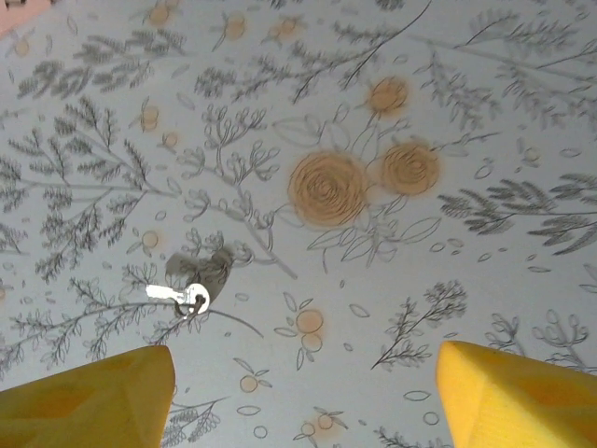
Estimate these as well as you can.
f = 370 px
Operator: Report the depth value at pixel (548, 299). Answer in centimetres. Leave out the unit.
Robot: 16.2
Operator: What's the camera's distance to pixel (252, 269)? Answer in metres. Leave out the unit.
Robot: 0.183
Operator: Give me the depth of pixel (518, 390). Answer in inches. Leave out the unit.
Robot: 2.6
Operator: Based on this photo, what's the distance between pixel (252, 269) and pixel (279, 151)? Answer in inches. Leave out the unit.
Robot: 2.4
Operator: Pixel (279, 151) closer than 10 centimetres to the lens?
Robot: No
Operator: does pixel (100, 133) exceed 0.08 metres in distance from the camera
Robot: Yes
